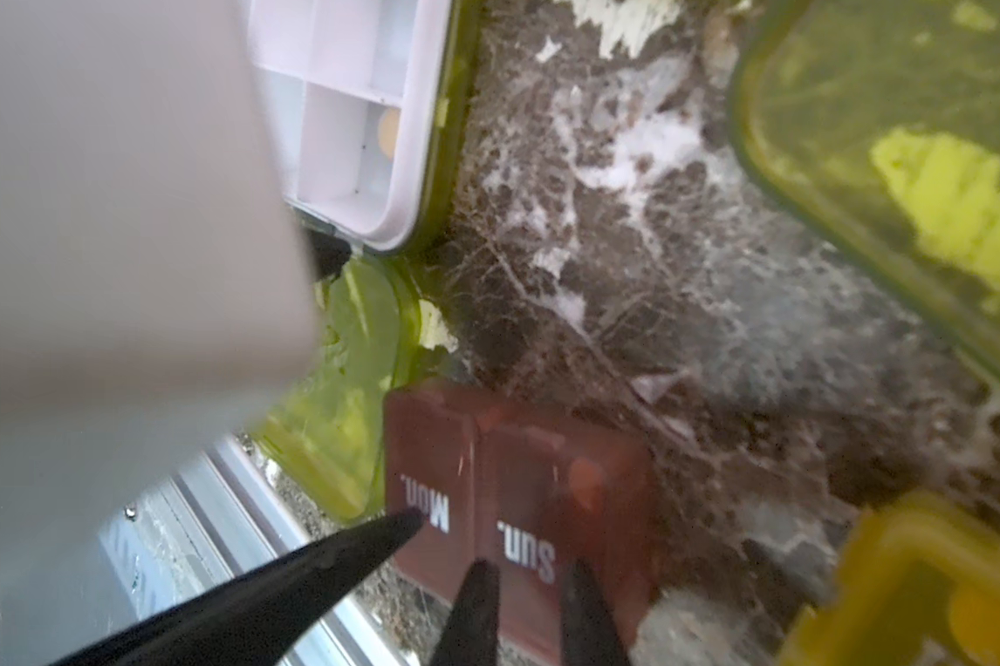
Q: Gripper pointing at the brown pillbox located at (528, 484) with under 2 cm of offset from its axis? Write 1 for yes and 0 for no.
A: 1
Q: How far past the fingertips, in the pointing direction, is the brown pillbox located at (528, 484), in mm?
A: Around 15 mm.
